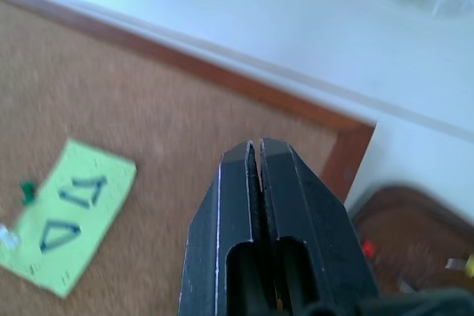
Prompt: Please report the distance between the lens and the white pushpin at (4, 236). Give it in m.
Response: 0.187

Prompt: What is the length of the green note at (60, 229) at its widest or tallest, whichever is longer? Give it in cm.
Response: 7.7

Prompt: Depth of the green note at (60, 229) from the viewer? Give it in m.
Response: 0.188

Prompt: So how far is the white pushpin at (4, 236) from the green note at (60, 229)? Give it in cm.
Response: 3.1

